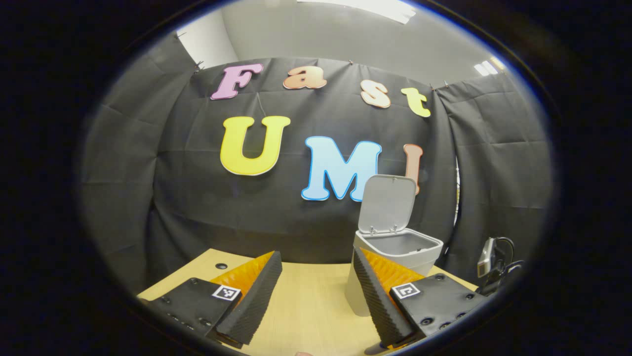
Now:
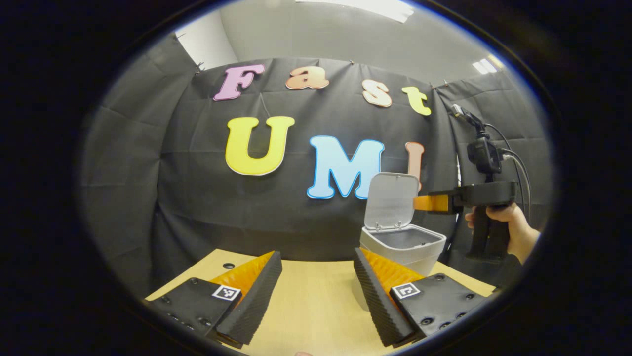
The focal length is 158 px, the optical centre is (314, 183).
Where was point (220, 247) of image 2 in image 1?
[214, 247]
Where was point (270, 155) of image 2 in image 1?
[265, 155]
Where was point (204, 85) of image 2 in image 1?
[202, 84]
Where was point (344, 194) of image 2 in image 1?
[339, 196]
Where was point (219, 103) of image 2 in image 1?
[216, 102]
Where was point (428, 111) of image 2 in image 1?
[428, 113]
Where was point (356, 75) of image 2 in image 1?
[354, 75]
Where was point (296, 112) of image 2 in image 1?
[292, 112]
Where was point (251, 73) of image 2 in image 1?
[248, 72]
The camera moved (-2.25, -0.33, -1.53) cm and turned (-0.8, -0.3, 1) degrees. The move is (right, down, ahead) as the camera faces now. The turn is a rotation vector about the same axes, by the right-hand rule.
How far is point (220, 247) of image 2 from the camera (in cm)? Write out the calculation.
Same point in image 1: (214, 247)
Lens distortion: too large to triangulate
Depth ≈ 72.2 cm
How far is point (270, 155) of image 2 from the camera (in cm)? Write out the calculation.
Same point in image 1: (265, 155)
Lens distortion: small
With the camera's turn undone = (265, 155) rotated by (0.8, 0.3, -1) degrees = (265, 154)
Parallax in x = 265 - 270 = -5 px, too small to triangulate
Depth ≈ 75.9 cm
